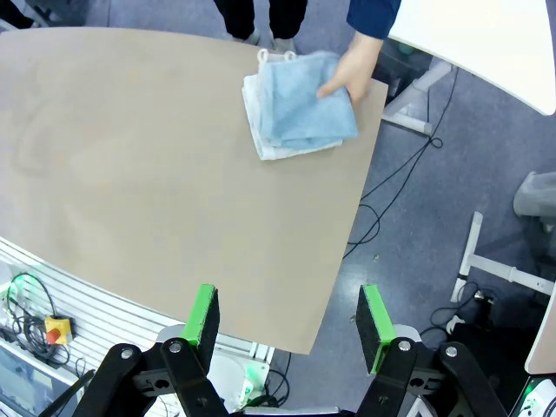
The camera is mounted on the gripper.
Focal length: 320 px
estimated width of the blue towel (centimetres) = 16
